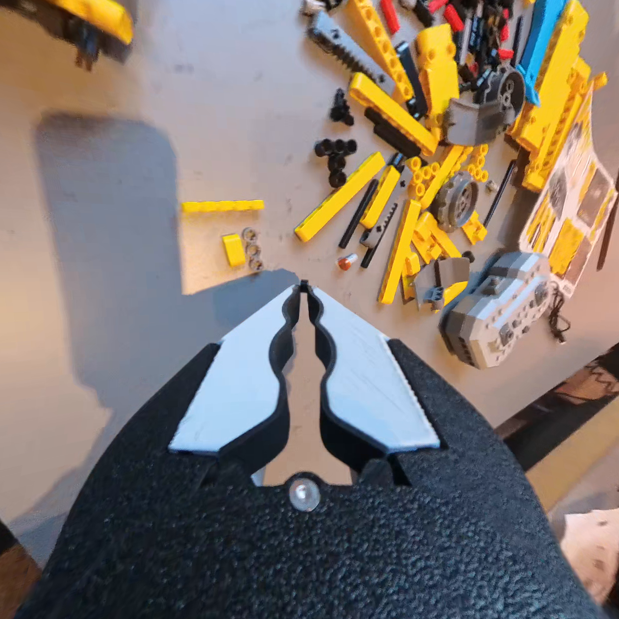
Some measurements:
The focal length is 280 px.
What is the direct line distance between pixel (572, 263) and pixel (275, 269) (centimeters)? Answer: approximately 36.1 centimeters
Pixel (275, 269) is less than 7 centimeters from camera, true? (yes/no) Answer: no
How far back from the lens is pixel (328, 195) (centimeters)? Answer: approximately 16.6 centimeters
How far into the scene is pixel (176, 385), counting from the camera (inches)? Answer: approximately 3.1 inches
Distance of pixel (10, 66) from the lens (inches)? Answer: approximately 3.9 inches
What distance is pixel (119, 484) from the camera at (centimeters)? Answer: approximately 5.5 centimeters
